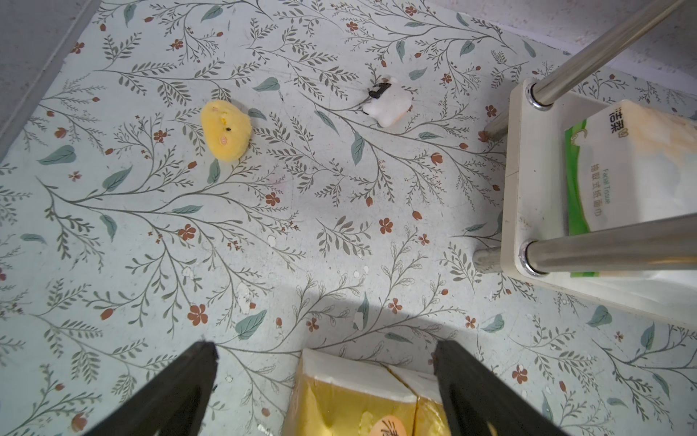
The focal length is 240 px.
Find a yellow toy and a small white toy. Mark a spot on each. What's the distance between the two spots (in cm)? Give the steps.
Yellow toy: pixel (226, 124), depth ≈ 24.4 cm
Small white toy: pixel (388, 105), depth ≈ 27.4 cm
Gap across the image ≈ 17.2 cm
Depth gap = 27.4 - 24.4 = 3.0 cm
Total distance = sqrt(gap across the image^2 + depth gap^2) = sqrt(17.2^2 + 3.0^2) = 17.5 cm
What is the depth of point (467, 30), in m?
0.341
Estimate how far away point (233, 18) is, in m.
0.305
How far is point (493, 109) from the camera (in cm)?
31.7
